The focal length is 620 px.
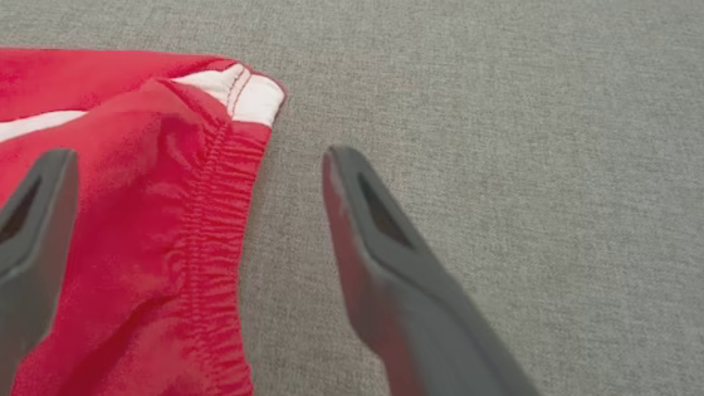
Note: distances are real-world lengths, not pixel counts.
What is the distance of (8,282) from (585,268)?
0.174m

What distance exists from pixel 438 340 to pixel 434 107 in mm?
165

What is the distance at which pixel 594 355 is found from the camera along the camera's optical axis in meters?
0.193

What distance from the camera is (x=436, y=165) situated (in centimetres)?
22.0

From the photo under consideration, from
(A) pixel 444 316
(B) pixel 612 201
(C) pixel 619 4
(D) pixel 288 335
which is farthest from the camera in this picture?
(C) pixel 619 4

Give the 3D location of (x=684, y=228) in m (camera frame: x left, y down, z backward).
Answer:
(-0.102, 0.008, -0.220)

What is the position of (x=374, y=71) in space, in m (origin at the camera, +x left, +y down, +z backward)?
(-0.008, -0.049, -0.241)

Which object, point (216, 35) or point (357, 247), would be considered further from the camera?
point (216, 35)

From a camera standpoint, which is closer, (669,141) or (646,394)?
(646,394)

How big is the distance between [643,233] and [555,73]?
7.0cm

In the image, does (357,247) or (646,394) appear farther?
(646,394)

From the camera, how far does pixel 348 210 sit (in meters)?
0.094

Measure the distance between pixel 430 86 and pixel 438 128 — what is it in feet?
0.069

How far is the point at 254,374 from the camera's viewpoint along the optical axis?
175mm

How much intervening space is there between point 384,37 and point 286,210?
9.5 centimetres

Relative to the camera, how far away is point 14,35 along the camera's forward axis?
0.750 feet

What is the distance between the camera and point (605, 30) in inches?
10.80

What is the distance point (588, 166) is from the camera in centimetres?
22.8

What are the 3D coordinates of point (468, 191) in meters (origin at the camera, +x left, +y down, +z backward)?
(-0.037, -0.003, -0.216)

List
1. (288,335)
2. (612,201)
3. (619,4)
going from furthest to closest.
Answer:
1. (619,4)
2. (612,201)
3. (288,335)

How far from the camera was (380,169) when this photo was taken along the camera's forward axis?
0.216 m

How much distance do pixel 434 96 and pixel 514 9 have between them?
0.071 meters

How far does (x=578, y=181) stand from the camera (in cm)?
22.4
